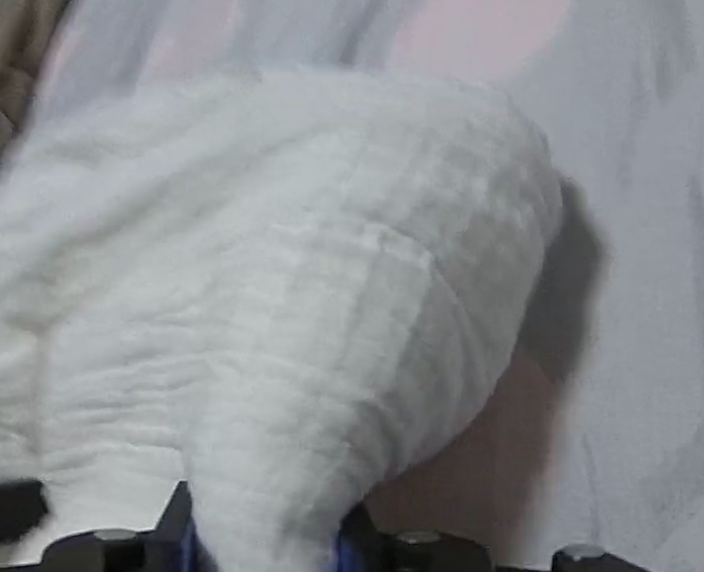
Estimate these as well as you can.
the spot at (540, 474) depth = 169 mm.
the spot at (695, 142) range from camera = 195 mm.
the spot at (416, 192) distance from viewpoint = 140 mm.
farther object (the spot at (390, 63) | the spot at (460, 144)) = The spot at (390, 63).
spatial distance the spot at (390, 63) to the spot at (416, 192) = 153 mm.
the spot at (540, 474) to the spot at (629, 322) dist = 43 mm.
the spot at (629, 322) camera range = 177 mm.
